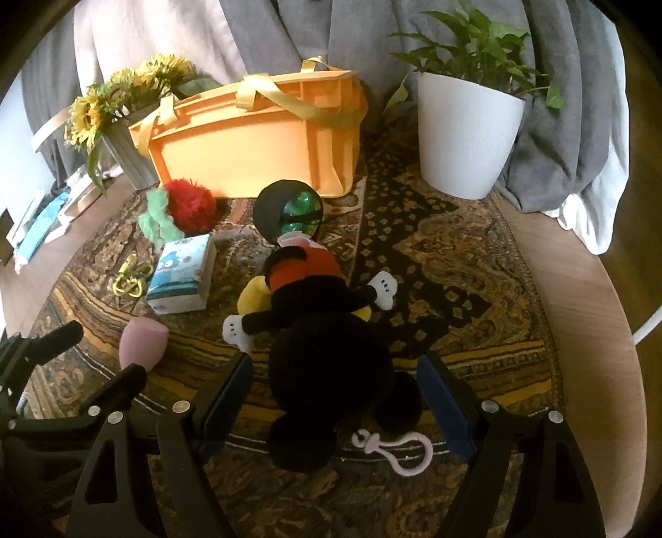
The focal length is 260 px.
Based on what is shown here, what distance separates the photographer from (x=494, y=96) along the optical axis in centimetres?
16.9

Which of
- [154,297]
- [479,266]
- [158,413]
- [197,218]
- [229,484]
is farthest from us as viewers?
[197,218]

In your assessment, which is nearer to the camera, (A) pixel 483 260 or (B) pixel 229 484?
(B) pixel 229 484

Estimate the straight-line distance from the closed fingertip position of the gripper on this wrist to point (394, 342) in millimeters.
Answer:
59

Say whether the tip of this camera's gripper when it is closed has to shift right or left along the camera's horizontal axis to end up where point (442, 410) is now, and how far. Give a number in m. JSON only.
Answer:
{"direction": "right", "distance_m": 0.038}

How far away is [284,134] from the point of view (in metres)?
0.228

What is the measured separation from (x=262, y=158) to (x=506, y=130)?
0.283 m

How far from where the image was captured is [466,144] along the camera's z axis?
0.761ft

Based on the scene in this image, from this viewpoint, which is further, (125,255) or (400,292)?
(125,255)

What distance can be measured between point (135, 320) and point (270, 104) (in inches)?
8.81

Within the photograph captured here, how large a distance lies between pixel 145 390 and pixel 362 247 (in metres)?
0.226

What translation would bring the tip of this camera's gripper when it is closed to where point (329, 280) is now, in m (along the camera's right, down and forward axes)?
(-0.004, -0.038, 0.010)

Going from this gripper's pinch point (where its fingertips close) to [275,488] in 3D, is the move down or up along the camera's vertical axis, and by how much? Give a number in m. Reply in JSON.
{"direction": "down", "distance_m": 0.082}

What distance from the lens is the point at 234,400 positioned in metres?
0.085

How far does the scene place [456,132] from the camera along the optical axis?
0.746 feet

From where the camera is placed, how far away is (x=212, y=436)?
0.208 ft

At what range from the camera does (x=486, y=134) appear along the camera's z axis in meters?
0.211

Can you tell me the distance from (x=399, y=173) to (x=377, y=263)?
18.7 centimetres

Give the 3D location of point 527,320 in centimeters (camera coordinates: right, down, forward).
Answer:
(16.6, 3.1, 17.2)

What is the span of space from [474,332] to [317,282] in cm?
12.6

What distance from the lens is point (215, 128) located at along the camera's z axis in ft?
0.727

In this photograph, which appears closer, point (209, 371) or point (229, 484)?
point (229, 484)

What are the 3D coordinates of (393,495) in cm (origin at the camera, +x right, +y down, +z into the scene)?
(3.3, 12.0, 10.6)

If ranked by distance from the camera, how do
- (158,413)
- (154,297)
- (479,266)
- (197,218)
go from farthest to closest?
(197,218), (479,266), (154,297), (158,413)

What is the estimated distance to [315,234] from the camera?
0.813 feet

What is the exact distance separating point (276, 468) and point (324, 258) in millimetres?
129

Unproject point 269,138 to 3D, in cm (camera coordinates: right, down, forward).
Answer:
(-7.0, -15.5, 23.2)
